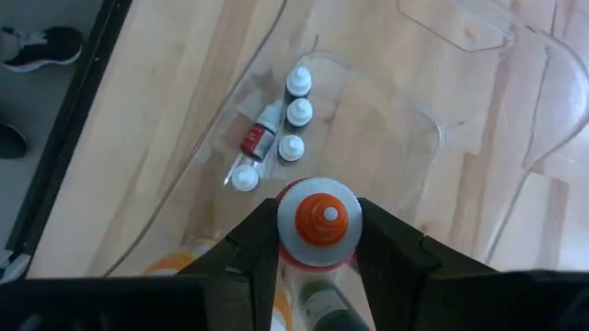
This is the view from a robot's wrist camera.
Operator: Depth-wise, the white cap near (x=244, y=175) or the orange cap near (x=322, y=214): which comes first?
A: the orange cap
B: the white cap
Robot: A
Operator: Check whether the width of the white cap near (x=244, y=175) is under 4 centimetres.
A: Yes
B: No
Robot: A
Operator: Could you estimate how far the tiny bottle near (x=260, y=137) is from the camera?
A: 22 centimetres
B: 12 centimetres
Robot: A
